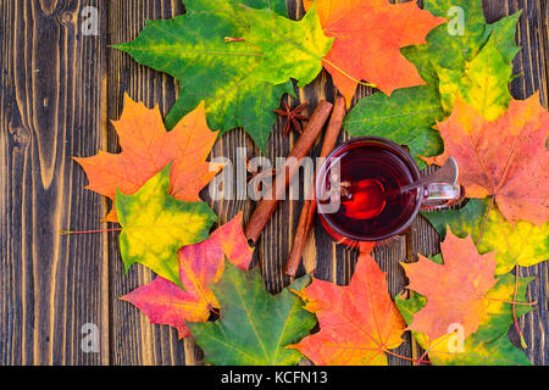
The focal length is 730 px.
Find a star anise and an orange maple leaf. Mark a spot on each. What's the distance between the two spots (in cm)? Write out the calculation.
Star anise: pixel (293, 117), depth ≈ 58.9 cm
Orange maple leaf: pixel (153, 154), depth ≈ 57.9 cm
Difference across the image ≈ 11.6 cm
Depth difference = 58.9 - 57.9 = 1.0 cm
Distance = sqrt(difference across the image^2 + depth difference^2) = sqrt(11.6^2 + 1.0^2) = 11.6 cm
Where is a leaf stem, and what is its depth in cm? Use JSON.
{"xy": [514, 310], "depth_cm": 58.1}
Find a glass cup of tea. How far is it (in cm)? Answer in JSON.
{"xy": [373, 191], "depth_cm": 56.4}
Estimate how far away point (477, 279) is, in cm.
57.2
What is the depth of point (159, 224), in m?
0.57
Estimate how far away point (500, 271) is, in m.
0.58
